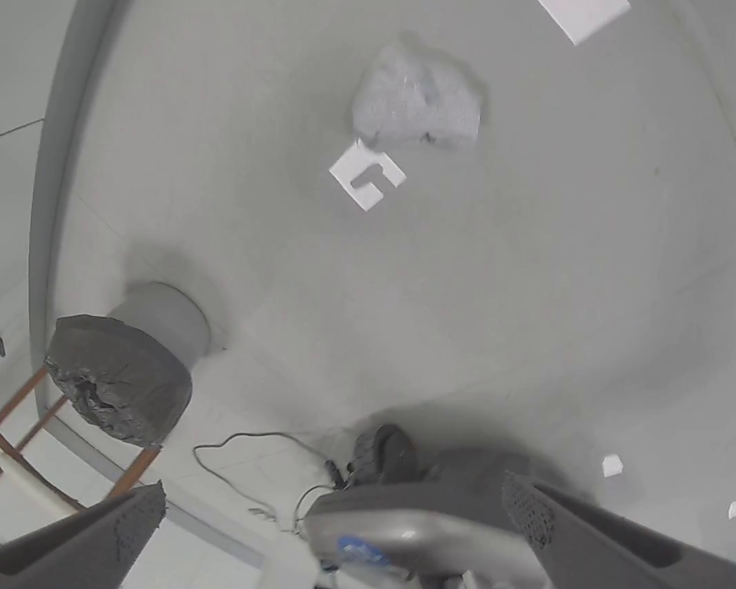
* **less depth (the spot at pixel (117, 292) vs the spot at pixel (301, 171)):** spot at pixel (301, 171)
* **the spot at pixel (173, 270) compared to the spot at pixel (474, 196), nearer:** spot at pixel (474, 196)
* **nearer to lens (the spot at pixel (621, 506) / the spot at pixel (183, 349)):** spot at pixel (183, 349)
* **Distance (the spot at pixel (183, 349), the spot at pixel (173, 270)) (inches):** 5.8
